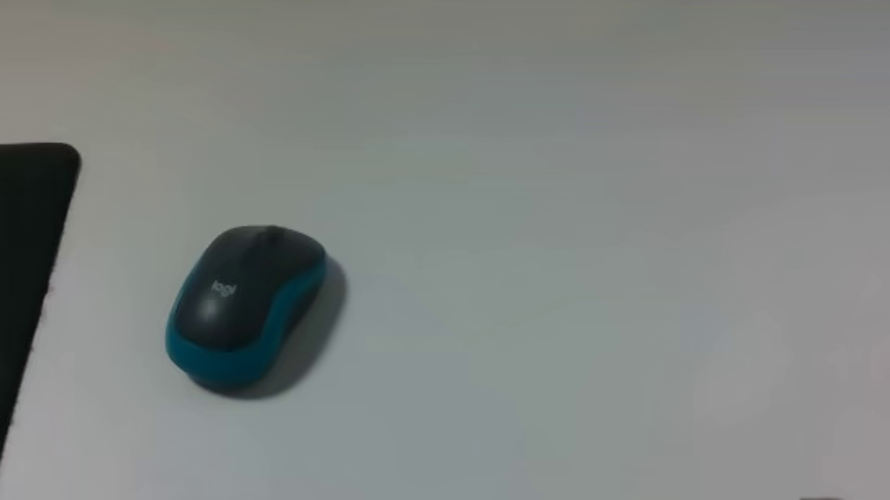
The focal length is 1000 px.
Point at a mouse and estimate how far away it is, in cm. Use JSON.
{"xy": [254, 281], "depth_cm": 46.0}
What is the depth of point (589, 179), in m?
0.554
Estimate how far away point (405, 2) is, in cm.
67.5
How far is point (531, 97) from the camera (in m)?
0.603
